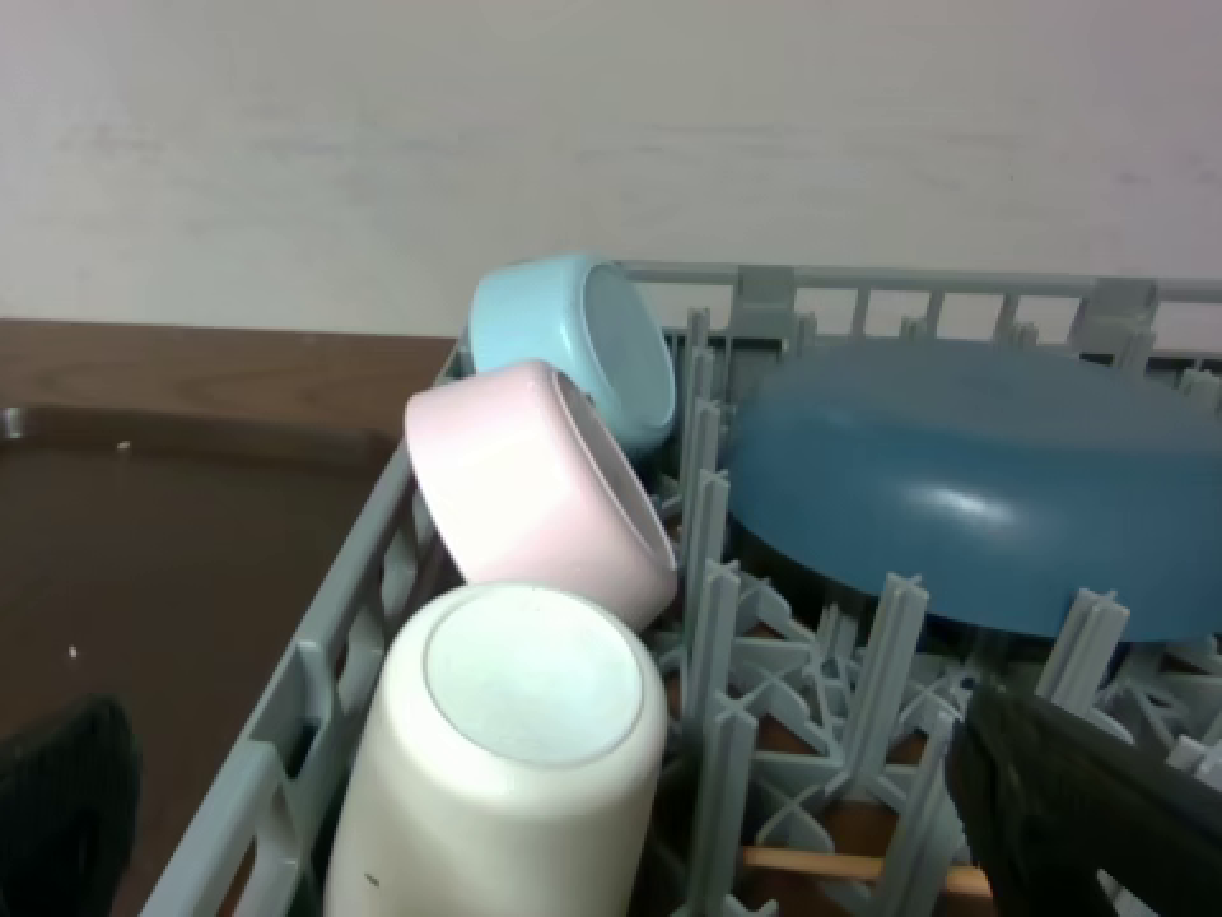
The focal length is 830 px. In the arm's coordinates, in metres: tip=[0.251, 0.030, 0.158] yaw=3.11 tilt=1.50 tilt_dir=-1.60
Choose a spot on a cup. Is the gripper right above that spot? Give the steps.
Cup: at (487, 739)
Spot straight below the gripper: below the image
Error right in the image ≈ -0.009 m
Error up in the image ≈ 0.038 m
Image right, in the arm's axes = (cos(yaw), sin(yaw)) = (cos(3.11), sin(3.11)) = (-1.000, 0.032)
Image up, in the arm's axes = (-sin(yaw), cos(yaw)) = (-0.032, -1.000)
Move = error right × image right + error up × image up = -0.009 × (-1.000, 0.032) + 0.038 × (-0.032, -1.000) = (0.008, -0.038) m
Goal = tip + move = (0.251, 0.030) + (0.008, -0.038) = (0.259, -0.008) m
Distance to move = √(0.008² + (-0.038)²) = 0.039 m
Lined up (within 0.02 m)? 0.039 ≥ 0.02, so no
